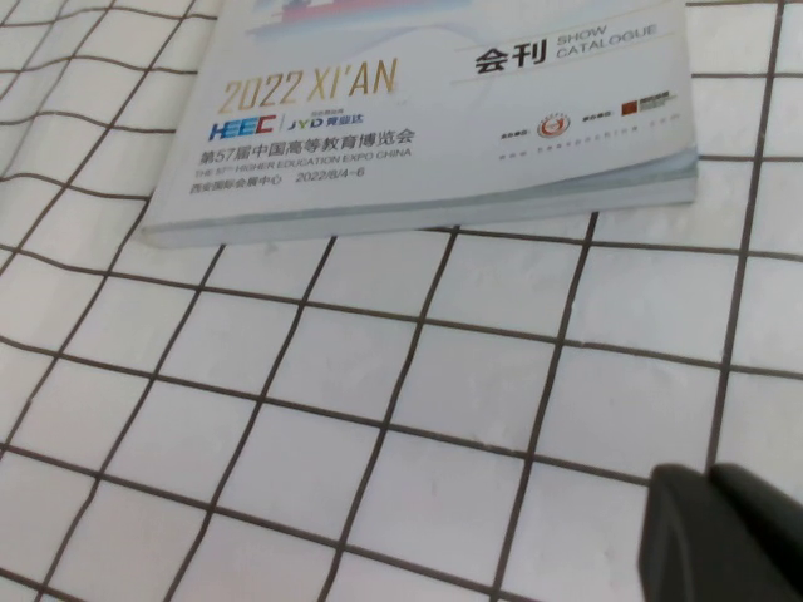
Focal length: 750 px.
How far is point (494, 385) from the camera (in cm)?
25.1
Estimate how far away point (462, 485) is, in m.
0.236
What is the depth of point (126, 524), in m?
0.265
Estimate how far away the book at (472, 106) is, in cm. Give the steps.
Physical size: about 22.3 cm
Edges: (181, 124), (690, 94)
Size in pixels = sqrt((690 - 181)^2 + (124 - 94)^2) = 510 px
Distance = focal length * physical size / size in pixels = 750 * 22.3 / 510 = 32.8 cm
